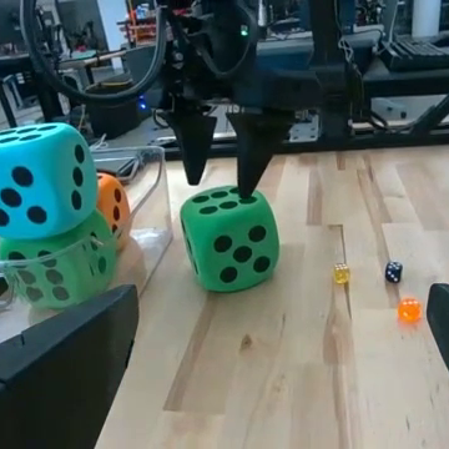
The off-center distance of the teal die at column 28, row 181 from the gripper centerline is 18.1 centimetres left.
